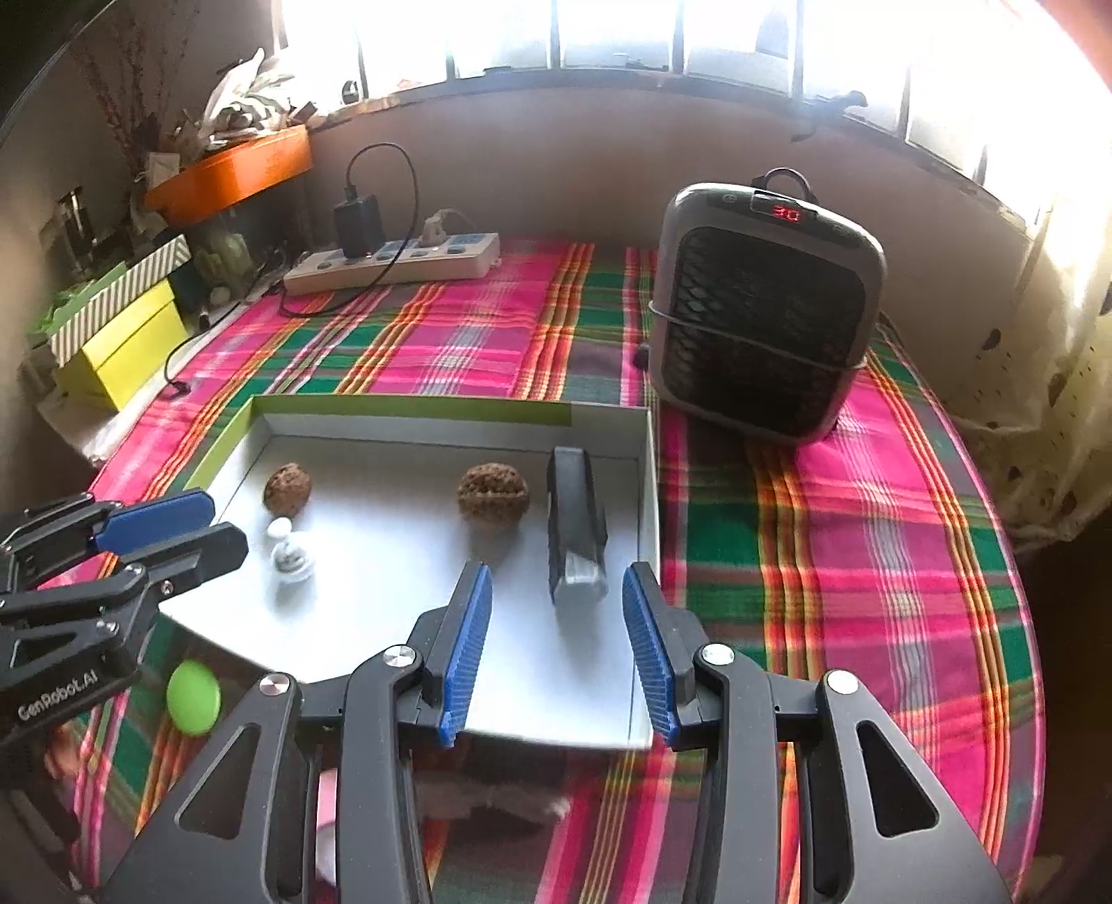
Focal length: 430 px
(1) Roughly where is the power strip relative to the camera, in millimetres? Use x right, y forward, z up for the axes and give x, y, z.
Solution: [-80, 371, 203]
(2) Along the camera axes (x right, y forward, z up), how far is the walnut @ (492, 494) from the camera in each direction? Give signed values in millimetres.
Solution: [-25, 178, -12]
